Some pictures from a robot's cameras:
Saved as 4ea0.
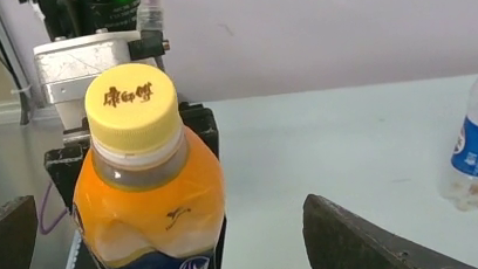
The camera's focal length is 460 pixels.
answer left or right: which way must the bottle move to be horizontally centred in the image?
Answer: right
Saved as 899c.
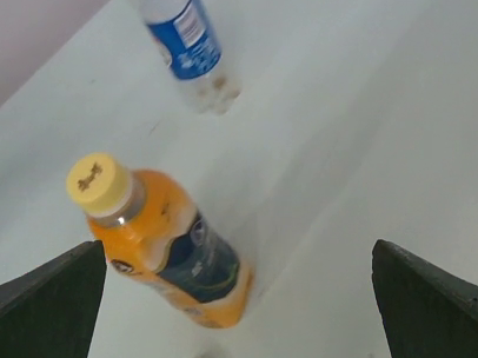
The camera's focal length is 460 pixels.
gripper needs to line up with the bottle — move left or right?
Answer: left
